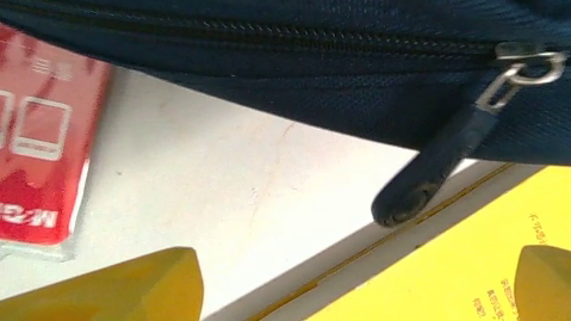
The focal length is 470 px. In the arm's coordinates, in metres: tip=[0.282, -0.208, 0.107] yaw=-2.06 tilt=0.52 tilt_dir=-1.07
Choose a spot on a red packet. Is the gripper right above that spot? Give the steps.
Red packet: at (23, 134)
Spot straight below the gripper: (289, 186)
Offset right in the image ~ -0.085 m
Offset up in the image ~ 0.024 m
Image right, in the arm's axes = (cos(yaw), sin(yaw)) = (cos(-2.06), sin(-2.06)) = (-0.470, -0.883)
Image up, in the arm's axes = (-sin(yaw), cos(yaw)) = (0.883, -0.470)
Move = offset right * image right + offset up * image up = -0.085 * (-0.470, -0.883) + 0.024 * (0.883, -0.470) = (0.061, 0.064) m
Target = tip + move = (0.282, -0.208) + (0.061, 0.064) = (0.343, -0.144) m
Length of the move = sqrt(0.061**2 + 0.064**2) = 0.088 m
Lined up (within 0.02 m)? 0.088 >= 0.02, so no
